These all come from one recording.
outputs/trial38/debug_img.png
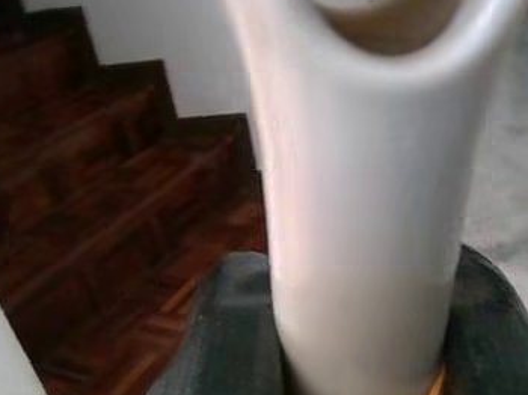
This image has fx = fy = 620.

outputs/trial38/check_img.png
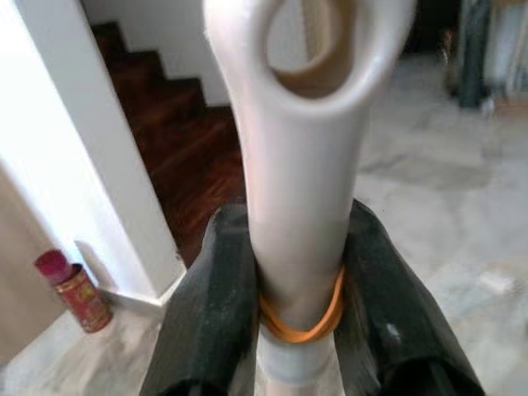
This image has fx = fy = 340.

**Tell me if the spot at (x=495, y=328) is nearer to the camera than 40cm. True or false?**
False

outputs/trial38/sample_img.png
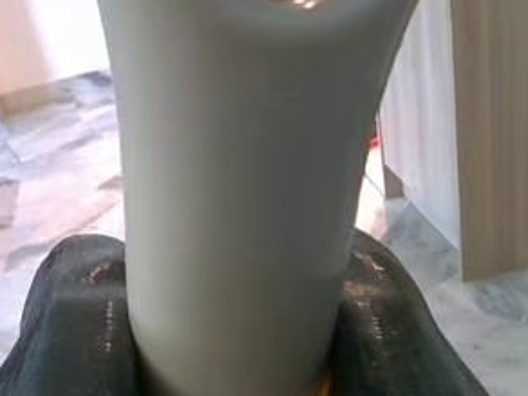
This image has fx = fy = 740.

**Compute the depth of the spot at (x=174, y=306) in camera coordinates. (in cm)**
Roughly 6.4cm.

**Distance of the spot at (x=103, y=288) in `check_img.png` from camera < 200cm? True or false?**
True

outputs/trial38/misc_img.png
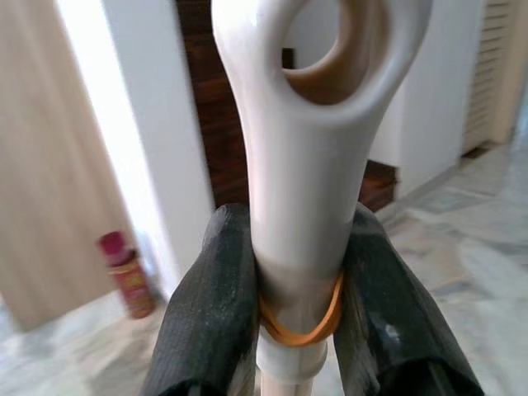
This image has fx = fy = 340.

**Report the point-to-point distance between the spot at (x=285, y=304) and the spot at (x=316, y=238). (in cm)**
Just about 1.7cm.

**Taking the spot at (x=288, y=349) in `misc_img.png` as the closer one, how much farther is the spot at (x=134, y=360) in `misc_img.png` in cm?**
89.0cm more distance.

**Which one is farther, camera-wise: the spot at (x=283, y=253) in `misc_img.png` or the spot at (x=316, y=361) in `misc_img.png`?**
My answer is the spot at (x=316, y=361) in `misc_img.png`.

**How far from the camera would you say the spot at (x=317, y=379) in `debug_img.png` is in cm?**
Its depth is about 6.8cm.

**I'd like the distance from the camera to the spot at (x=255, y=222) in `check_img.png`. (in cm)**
Its depth is about 6.6cm.

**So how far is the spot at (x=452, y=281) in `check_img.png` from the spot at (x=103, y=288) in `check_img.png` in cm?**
Straight line: 112.9cm.

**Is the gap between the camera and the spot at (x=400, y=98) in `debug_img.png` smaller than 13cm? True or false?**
True

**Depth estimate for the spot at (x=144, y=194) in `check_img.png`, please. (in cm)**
Roughly 94.8cm from the viewpoint.

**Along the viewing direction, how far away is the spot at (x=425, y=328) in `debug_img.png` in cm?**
It's roughly 6.2cm from the lens.

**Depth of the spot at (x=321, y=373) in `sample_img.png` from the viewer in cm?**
7.1cm or so.

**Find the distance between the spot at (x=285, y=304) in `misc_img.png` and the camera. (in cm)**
7.0cm from the camera.

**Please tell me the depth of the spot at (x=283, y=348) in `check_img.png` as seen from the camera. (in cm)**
It's about 8.2cm away.

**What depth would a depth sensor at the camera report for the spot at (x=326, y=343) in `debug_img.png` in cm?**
The spot at (x=326, y=343) in `debug_img.png` sits about 6.5cm away.

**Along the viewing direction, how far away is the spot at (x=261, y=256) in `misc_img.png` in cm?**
It's 6.8cm away.

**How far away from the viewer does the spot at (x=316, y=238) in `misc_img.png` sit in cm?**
Looks like 6.2cm.

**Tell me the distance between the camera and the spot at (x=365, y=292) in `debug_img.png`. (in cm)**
I'd say 6.0cm.

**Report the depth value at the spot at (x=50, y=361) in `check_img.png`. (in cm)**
Approximately 103.9cm.

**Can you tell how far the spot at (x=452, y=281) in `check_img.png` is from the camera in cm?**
Depth: 100.6cm.

